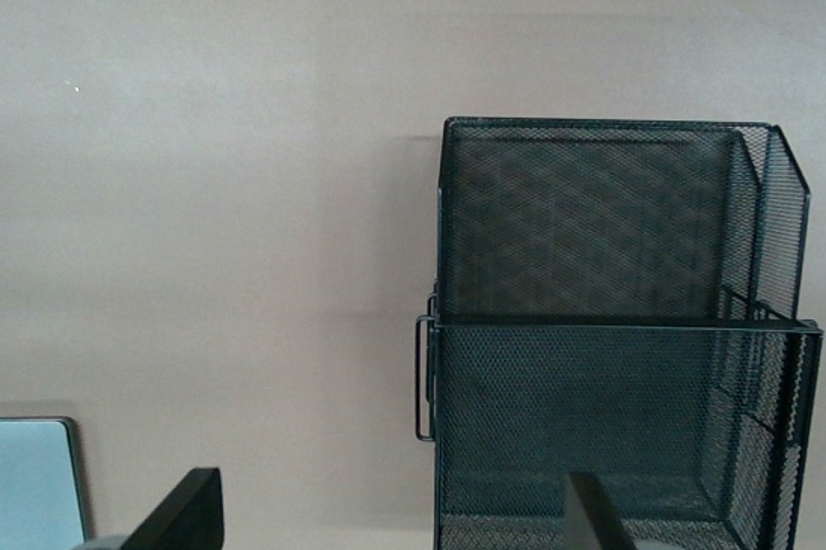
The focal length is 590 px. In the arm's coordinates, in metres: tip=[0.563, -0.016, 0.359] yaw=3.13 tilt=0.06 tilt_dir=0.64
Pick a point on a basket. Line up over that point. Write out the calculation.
Basket: at (579, 300)
Where the gripper would land: (434, 309)
Offset right in the image ~ 0.124 m
Offset up in the image ~ -0.019 m
Image right, in the arm's axes = (cos(yaw), sin(yaw)) = (cos(3.13), sin(3.13)) = (-1.000, 0.012)
Image up, in the arm's axes = (-sin(yaw), cos(yaw)) = (-0.012, -1.000)
Move = offset right * image right + offset up * image up = 0.124 * (-1.000, 0.012) + (-0.019) * (-0.012, -1.000) = (-0.124, 0.020) m
Goal = tip + move = (0.563, -0.016) + (-0.124, 0.020) = (0.439, 0.004) m
Length of the move = sqrt((-0.124)**2 + 0.020**2) = 0.126 m
Lined up already (within 0.02 m)? 0.126 >= 0.02, so no
